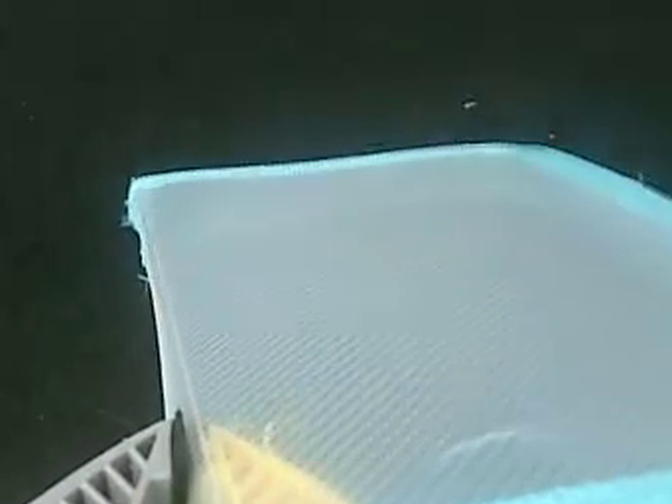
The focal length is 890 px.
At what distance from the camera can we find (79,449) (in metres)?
0.26

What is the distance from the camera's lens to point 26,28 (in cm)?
30.4

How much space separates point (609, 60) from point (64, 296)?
0.647ft

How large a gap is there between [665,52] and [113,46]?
18.6cm

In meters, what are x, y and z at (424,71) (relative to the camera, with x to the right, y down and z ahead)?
(0.029, -0.060, 0.309)

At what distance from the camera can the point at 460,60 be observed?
312 millimetres

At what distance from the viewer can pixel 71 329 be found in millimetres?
268

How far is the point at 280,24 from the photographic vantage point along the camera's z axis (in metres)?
0.31

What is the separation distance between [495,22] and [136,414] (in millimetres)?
179

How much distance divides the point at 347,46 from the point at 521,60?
0.192 ft

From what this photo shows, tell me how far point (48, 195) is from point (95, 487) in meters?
0.18

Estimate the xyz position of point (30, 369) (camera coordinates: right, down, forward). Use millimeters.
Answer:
(-92, 35, 262)

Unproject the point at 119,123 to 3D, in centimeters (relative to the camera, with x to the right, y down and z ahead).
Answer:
(-7.1, -4.2, 29.4)

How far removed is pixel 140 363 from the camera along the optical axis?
0.873 ft

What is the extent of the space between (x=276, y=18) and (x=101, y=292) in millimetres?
112

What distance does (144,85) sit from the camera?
299 millimetres

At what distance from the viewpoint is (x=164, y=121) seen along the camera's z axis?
29.5cm

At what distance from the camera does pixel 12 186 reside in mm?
283
